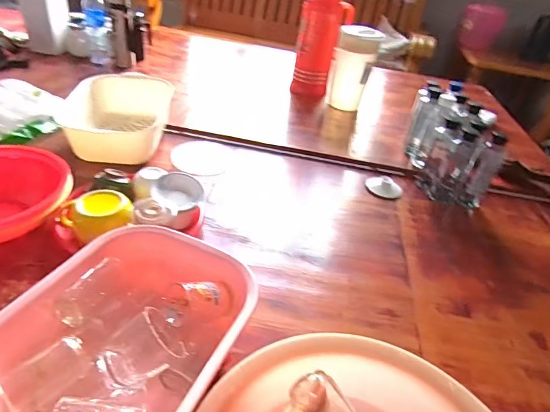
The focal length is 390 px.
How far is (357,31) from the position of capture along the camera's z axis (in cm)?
115.5

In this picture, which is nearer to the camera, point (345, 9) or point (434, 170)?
point (434, 170)

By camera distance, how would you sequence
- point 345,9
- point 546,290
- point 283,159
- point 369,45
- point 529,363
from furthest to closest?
point 345,9, point 369,45, point 283,159, point 546,290, point 529,363

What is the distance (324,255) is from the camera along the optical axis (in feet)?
2.387

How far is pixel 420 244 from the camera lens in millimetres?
794

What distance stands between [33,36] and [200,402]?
1436mm

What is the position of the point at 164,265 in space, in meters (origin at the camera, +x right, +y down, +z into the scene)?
(-0.158, 0.085, 0.555)

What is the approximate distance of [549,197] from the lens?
956mm

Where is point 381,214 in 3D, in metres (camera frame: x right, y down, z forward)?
(0.224, 0.018, 0.840)

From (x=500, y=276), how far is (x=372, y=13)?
2214 millimetres

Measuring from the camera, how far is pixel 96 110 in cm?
97.4

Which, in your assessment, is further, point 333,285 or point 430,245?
point 430,245

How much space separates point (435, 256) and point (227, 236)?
40.1cm

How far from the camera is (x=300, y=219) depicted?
82.7cm

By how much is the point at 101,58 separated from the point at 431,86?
1066 millimetres

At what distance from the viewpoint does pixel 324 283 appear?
0.668 metres

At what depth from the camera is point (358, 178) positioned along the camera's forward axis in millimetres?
971

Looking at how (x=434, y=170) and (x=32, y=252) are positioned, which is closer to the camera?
(x=32, y=252)

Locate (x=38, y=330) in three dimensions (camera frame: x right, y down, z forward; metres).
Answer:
(-0.274, 0.145, 0.446)

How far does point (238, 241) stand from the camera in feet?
2.380

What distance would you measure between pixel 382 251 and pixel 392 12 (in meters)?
2.196

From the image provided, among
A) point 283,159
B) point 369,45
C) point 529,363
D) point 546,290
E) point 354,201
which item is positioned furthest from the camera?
point 369,45

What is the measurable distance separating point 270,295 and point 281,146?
0.516 m
